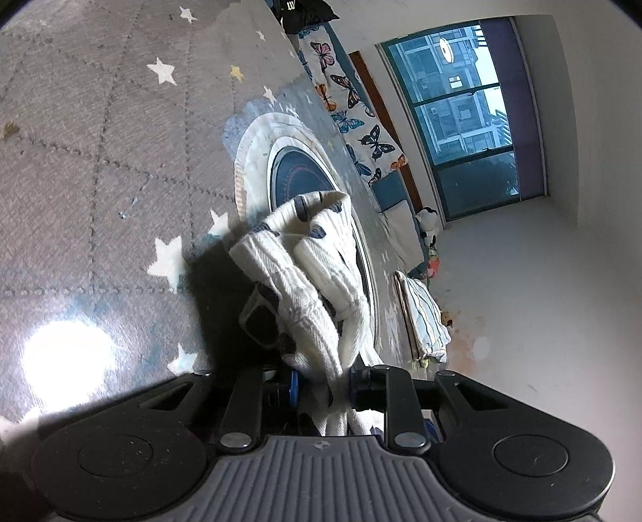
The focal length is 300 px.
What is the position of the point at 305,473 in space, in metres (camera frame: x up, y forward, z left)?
(-0.039, 0.052, 0.004)

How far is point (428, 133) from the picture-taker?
8.501 feet

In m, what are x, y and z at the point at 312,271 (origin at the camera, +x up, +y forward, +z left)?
(0.004, 0.125, 0.005)

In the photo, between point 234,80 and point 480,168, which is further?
point 480,168

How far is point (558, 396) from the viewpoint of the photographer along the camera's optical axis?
1397mm

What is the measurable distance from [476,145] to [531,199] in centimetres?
95.7

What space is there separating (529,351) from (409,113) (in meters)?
2.212

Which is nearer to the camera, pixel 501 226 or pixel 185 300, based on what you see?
pixel 185 300

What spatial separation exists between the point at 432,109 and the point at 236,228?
9.807ft

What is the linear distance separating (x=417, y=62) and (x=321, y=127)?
262.1 centimetres

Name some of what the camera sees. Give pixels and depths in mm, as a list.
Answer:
- butterfly-patterned pillow [351, 103]: 1655 mm
- striped folded cloth [425, 317]: 656 mm
- grey star-patterned bed cover [100, 160]: 86 mm

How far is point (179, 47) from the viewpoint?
0.137 metres

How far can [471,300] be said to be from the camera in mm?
2349

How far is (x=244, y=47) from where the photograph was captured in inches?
9.08

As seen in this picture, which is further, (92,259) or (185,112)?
(185,112)

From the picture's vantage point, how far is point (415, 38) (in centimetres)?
196.0

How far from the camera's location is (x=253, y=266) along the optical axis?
11.2 centimetres

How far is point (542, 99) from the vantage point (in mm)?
1883
